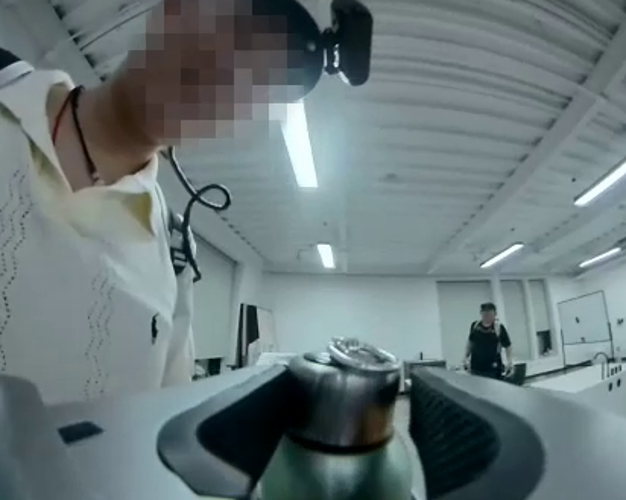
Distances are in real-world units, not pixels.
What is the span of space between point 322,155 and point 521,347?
228.49 inches

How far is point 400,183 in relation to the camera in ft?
7.86

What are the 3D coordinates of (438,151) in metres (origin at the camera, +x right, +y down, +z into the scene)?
(1.162, -0.950, 1.866)

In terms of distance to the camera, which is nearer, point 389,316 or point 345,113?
point 345,113

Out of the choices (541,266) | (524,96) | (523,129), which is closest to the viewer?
(524,96)

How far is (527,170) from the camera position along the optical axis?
1.64 meters

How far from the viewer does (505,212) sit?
8.177 feet

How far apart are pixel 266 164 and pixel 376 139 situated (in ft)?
3.81

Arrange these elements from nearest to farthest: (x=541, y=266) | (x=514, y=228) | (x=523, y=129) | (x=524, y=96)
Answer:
(x=524, y=96)
(x=523, y=129)
(x=514, y=228)
(x=541, y=266)

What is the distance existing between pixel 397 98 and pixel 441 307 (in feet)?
14.42

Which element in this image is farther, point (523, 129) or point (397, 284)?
point (397, 284)

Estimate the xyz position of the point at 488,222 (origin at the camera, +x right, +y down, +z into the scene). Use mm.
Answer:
(2355, -380, 2547)

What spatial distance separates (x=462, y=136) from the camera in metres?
1.63

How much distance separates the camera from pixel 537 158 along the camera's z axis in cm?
148.4

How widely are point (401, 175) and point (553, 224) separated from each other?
2.95 meters

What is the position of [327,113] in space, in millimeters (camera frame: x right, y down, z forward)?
(91, -1100, 1688)

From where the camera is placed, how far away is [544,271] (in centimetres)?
382.8

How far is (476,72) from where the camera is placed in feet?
3.60

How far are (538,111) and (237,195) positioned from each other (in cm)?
335.3

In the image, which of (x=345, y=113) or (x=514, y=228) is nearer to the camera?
(x=345, y=113)

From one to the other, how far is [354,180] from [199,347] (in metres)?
3.52

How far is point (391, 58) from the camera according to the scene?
1.19m

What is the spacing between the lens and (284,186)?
2.69 m
